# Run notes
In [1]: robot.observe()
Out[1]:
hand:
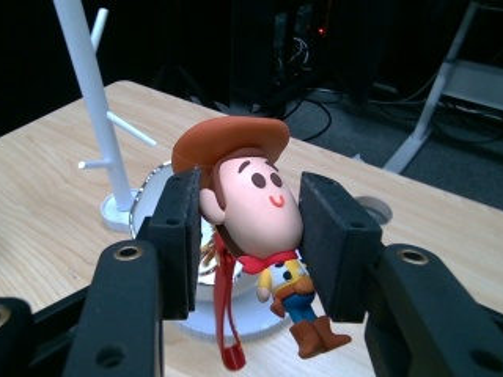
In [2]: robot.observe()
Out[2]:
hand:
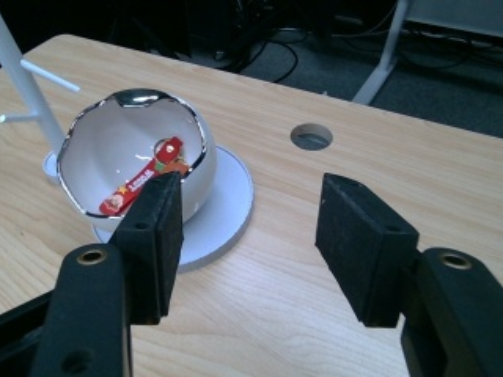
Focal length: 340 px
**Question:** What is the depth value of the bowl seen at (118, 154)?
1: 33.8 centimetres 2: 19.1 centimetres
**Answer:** 1

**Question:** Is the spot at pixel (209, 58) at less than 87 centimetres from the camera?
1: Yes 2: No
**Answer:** 2

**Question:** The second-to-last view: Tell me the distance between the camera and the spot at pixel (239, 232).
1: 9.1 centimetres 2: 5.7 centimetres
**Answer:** 1

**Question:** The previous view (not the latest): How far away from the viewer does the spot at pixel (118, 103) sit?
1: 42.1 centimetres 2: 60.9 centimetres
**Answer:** 2

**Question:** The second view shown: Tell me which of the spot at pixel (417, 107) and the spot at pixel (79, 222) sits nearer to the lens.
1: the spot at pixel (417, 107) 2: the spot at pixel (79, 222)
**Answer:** 2

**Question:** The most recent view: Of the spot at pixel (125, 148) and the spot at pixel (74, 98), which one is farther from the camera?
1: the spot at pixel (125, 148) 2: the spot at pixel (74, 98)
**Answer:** 2

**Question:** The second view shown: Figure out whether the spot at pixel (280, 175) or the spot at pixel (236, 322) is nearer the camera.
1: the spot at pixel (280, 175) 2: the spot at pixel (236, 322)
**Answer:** 2

